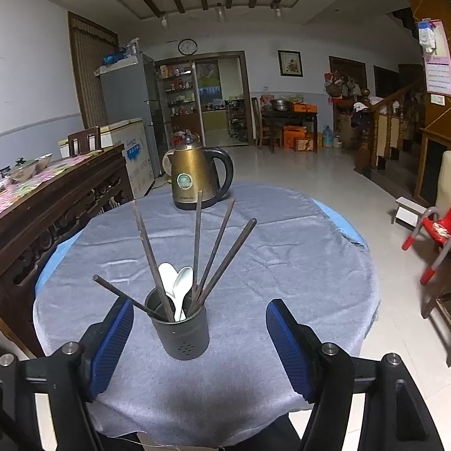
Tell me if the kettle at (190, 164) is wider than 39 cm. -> no
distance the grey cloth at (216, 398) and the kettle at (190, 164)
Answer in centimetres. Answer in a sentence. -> Between the grey cloth at (216, 398) and the kettle at (190, 164), the distance is 63.6 cm.
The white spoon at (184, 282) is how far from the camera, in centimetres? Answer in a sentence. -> Seen from the camera, the white spoon at (184, 282) lies at a depth of 33.0 cm.
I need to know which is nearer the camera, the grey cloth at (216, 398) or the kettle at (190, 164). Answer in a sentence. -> Of the kettle at (190, 164) and the grey cloth at (216, 398), the one nearer the lens is the grey cloth.
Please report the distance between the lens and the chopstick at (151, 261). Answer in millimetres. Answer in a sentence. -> The chopstick at (151, 261) is at a depth of 326 mm.
